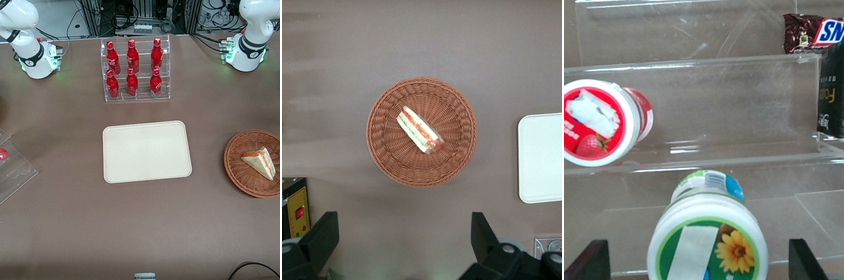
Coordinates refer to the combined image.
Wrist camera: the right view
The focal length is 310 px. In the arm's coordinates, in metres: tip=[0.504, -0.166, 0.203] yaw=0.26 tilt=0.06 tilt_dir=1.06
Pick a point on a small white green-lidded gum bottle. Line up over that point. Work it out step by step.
Small white green-lidded gum bottle: at (707, 264)
Where the gripper would land: (700, 243)
Gap right in the image ≈ 0.004 m
Gap up in the image ≈ -0.001 m
Image right, in the arm's axes = (cos(yaw), sin(yaw)) = (cos(0.26), sin(0.26)) = (0.966, 0.257)
Image up, in the arm's axes = (-sin(yaw), cos(yaw)) = (-0.257, 0.966)
Move = gap right × image right + gap up × image up = 0.004 × (0.966, 0.257) + (-0.001) × (-0.257, 0.966) = (0.004, 0.000) m
New position = tip + move = (0.504, -0.166) + (0.004, 0.000) = (0.508, -0.166) m
Length of the move = √(0.004² + 0.000²) = 0.004 m
Lined up to begin with (within 0.02 m)? 0.004 < 0.02, so yes
